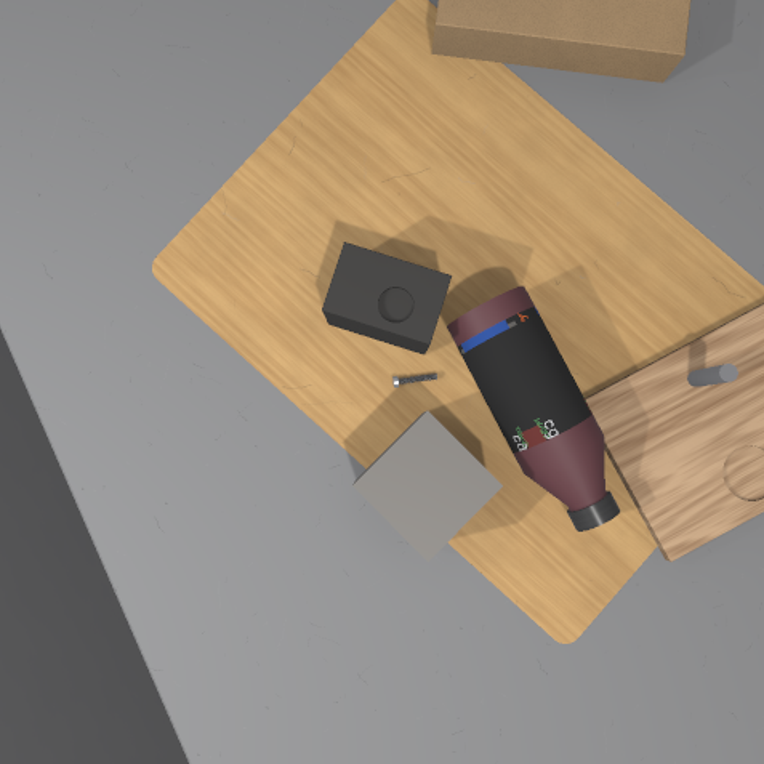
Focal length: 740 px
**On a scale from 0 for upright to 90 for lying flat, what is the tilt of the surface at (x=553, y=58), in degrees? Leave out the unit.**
0

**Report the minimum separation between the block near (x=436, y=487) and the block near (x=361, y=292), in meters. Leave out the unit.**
0.04

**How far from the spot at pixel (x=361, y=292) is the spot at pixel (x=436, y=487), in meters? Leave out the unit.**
0.13

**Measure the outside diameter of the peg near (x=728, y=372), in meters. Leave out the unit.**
0.01

